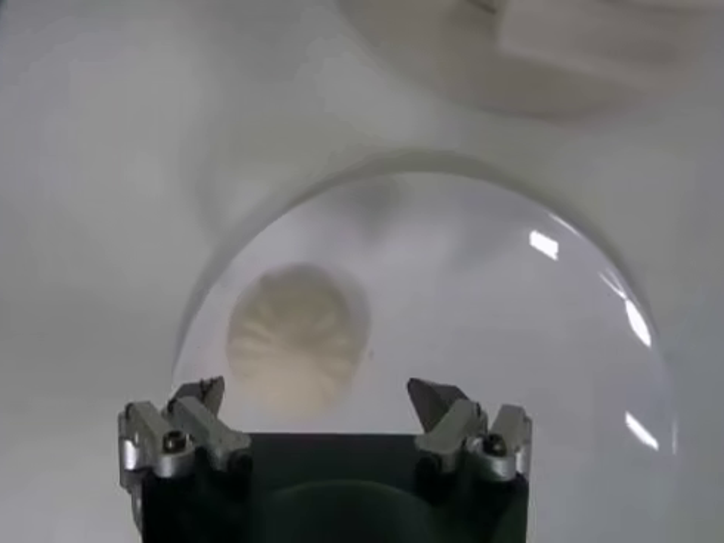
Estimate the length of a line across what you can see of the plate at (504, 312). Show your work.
Real size ≈ 31.0 cm
Edges: (235, 256), (675, 424)
Size in the image = √((675 - 235)² + (424 - 256)²) = 471 px
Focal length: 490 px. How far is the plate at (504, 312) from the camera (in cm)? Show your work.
Distance = focal length · real size / size in the image = 490 · 31.0 / 471 = 32.3 cm
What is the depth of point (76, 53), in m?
0.330
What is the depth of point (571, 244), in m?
0.315
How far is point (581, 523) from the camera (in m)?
0.318
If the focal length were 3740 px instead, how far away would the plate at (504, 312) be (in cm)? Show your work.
Distance = focal length · real size / size in the image = 3740 · 31.0 / 471 = 246.2 cm
